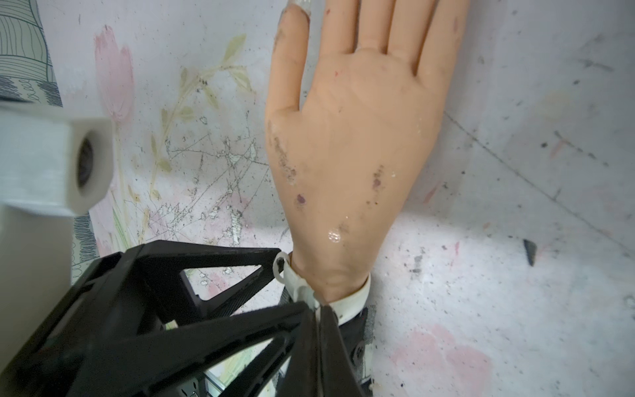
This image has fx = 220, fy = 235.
From the lens, the spot at pixel (259, 332) is about 9.4 cm away.
The spot at pixel (411, 33) appears at a camera distance of 9.4 cm.
The spot at pixel (159, 154) lies at roughly 26.9 cm from the camera.
The distance of the spot at pixel (259, 332) from the spot at pixel (247, 61) is about 17.1 cm.
The spot at pixel (546, 43) lies at a distance from the spot at pixel (159, 154) of about 33.4 cm.
Measured in 3D, the distance from the spot at pixel (324, 249) to the spot at pixel (487, 230) is 8.4 cm.
Of the two, the spot at pixel (546, 43) and the spot at pixel (487, 230), the farther is the spot at pixel (487, 230).
